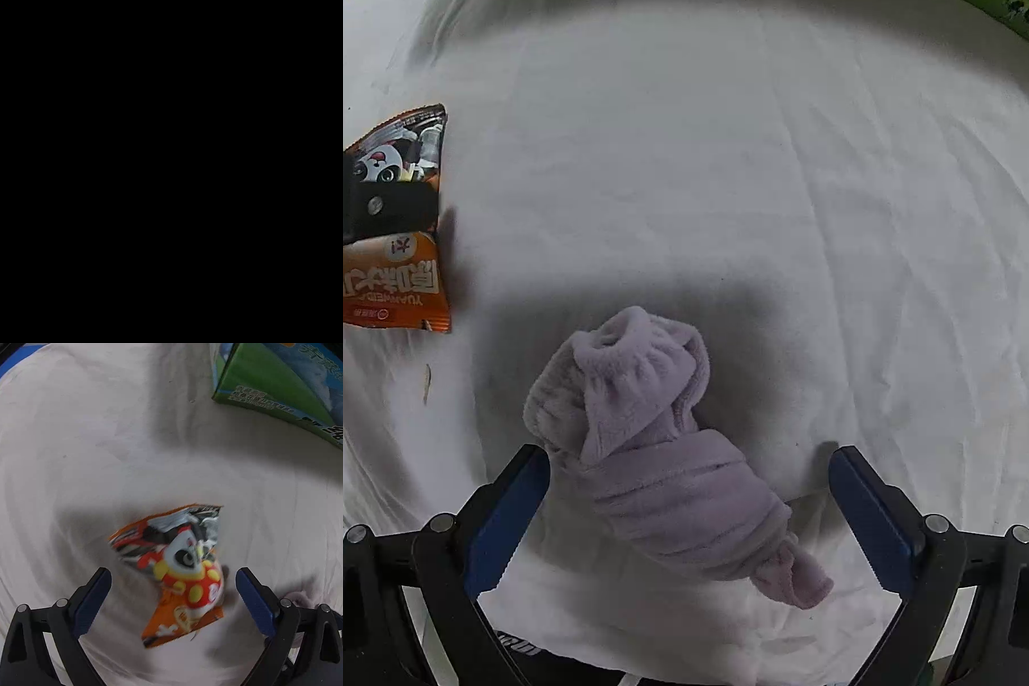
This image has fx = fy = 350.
nearer the camera? the spot at <482, 161> or the spot at <452, 544>
=> the spot at <452, 544>
From this vantage point, how far off is the spot at <541, 256>?
=> 3.9 inches
Roughly how far is the spot at <846, 204> from the spot at <495, 145> in the actual scene?
=> 4.6 inches
What distance separates the spot at <957, 491> from the camera?
=> 3.8 inches
How far does the spot at <495, 145> lie from the point of view of this shot?
=> 3.7 inches
Let me know the depth of the spot at <846, 204>.
=> 3.4 inches
